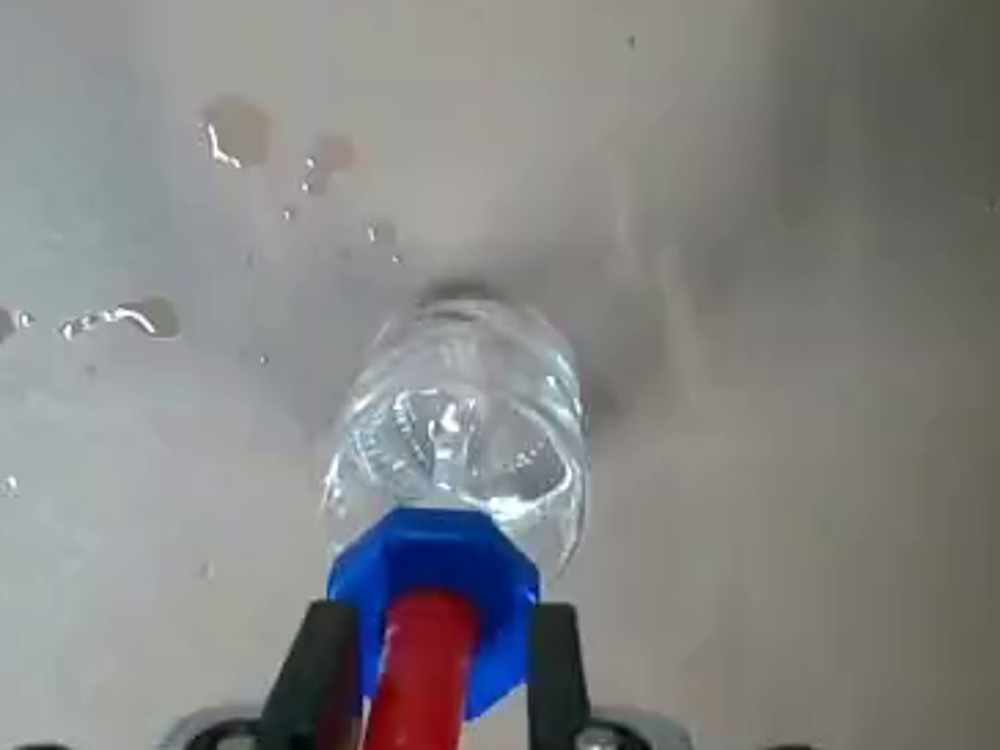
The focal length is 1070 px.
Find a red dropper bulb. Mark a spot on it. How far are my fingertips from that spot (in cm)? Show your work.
Where the fingertips would meet: at (448, 655), depth ≈ 15.6 cm
Red dropper bulb: at (413, 718), depth ≈ 14.7 cm
Forward = object depth − fingertip depth = 14.7 − 15.6 = -0.9 cm
Right of the fingertips ≈ -0.4 cm
Down from the fingertips ≈ 0.6 cm
Distance = √(forward² + right² + down²) = √((-0.9)² + (-0.4)² + 0.6²) = 1.2 cm
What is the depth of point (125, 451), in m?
0.285
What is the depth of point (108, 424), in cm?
28.3
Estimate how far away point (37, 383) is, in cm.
28.1
